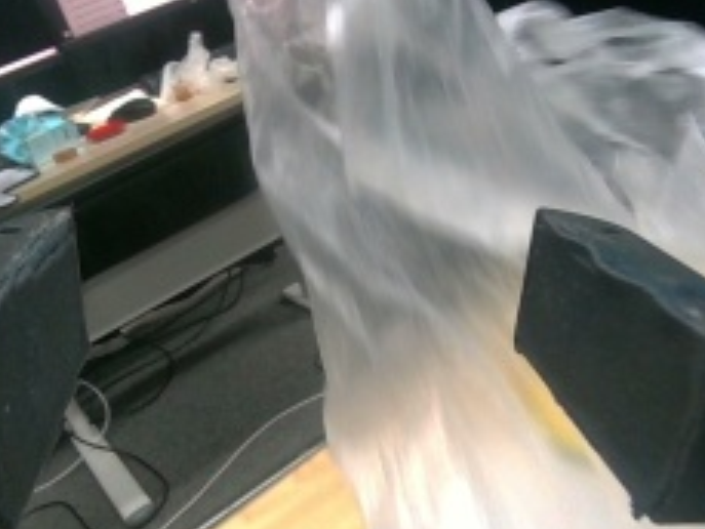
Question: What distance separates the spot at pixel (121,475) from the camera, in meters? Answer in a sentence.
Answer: Looking through the camera, the spot at pixel (121,475) is about 1.442 meters away.

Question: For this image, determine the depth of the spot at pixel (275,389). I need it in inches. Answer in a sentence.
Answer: The spot at pixel (275,389) has a depth from the camera of 64.8 inches.

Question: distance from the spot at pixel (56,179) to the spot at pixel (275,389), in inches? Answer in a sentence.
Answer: The distance of the spot at pixel (56,179) from the spot at pixel (275,389) is about 32.1 inches.

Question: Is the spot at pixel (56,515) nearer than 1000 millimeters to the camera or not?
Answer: No

